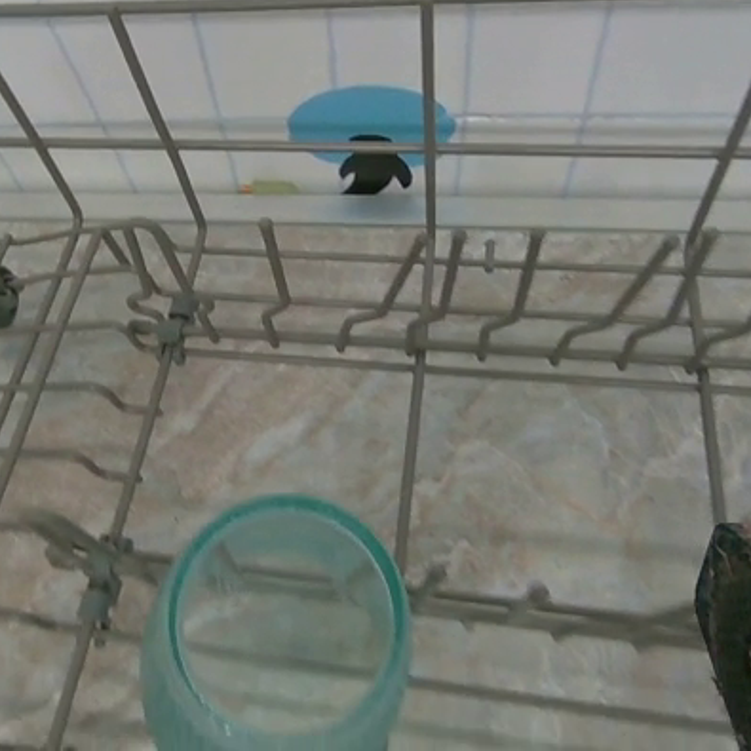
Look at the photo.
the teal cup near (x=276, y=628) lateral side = left
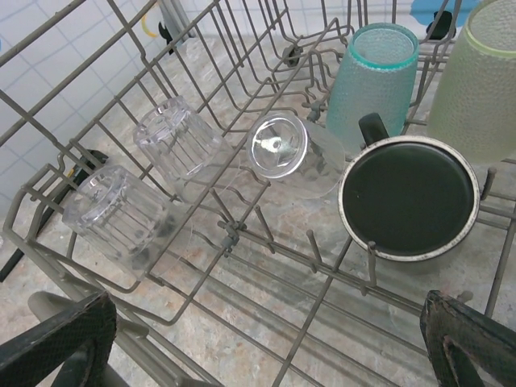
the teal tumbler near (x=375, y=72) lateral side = right
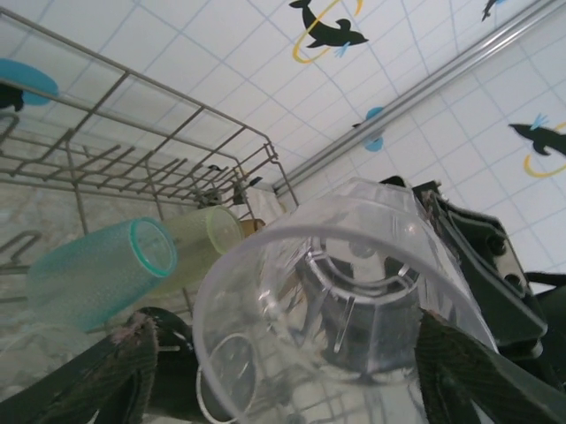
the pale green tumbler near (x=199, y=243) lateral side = left
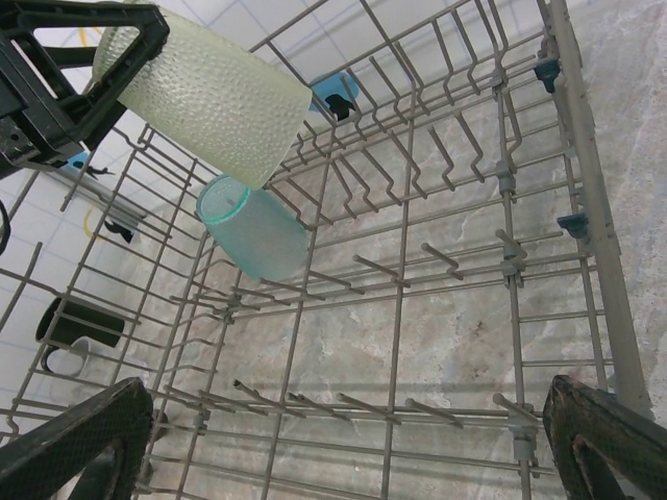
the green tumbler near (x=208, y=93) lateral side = left
